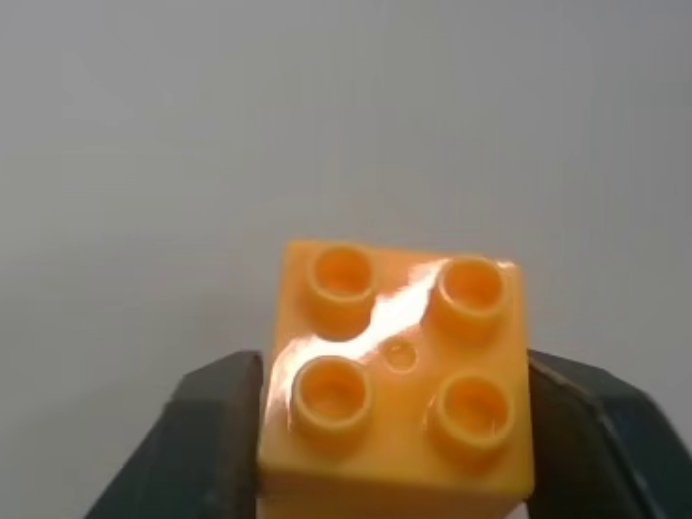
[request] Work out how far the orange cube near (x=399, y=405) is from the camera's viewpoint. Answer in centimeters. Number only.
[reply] 8.6
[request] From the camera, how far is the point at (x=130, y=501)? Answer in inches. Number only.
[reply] 2.6
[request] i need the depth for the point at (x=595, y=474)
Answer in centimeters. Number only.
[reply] 7.3
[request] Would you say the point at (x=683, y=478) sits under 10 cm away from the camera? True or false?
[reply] true
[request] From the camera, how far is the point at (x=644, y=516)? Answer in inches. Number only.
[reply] 2.5
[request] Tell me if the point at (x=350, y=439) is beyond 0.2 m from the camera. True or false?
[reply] false
